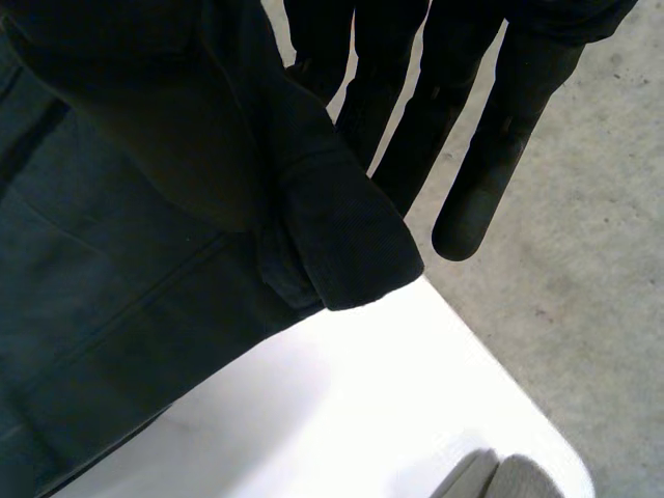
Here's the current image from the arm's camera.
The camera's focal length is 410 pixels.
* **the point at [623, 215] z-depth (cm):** 54
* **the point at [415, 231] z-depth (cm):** 71
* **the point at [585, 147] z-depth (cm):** 54
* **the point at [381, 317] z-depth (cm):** 56
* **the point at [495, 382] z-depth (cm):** 62
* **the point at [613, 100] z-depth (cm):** 52
